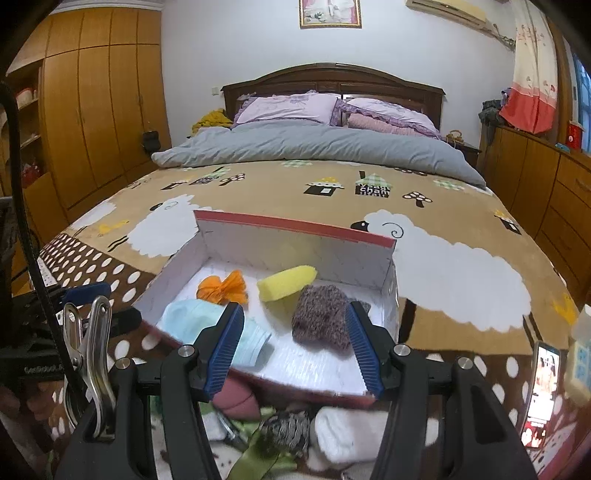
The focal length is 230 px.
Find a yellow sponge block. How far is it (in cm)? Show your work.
Position in the image: (276, 287)
Endpoints: (259, 293), (316, 271)
Apparent size = sqrt((316 - 259)^2 + (293 - 271)^2) = 61 px
Physical size ≈ 6.6 cm
Distance = focal length * physical size / apparent size = 230 * 6.6 / 61 = 24.9 cm
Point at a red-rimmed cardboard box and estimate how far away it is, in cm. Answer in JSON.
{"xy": [354, 260], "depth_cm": 26.9}
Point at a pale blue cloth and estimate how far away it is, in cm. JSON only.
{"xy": [183, 320], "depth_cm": 22.5}
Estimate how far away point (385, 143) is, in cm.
80.6
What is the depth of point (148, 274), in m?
0.329
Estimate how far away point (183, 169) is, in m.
1.017
